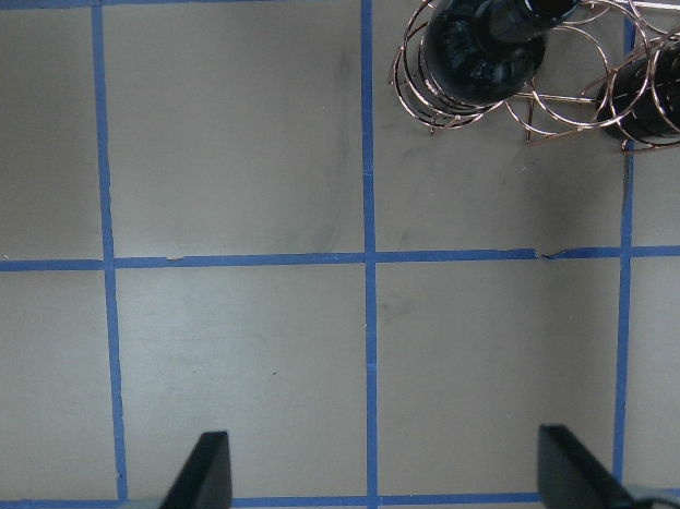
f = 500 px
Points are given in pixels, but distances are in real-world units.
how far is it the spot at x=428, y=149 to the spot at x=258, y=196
Roughly 16 cm.
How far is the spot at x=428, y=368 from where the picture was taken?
Roughly 48 cm from the viewpoint.
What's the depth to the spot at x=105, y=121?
The depth is 46 cm.
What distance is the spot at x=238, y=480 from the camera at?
It's about 49 cm away.
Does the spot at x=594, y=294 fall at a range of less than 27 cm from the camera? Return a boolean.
False
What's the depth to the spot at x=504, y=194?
46 cm, roughly.
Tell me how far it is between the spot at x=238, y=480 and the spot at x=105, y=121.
roughly 36 cm
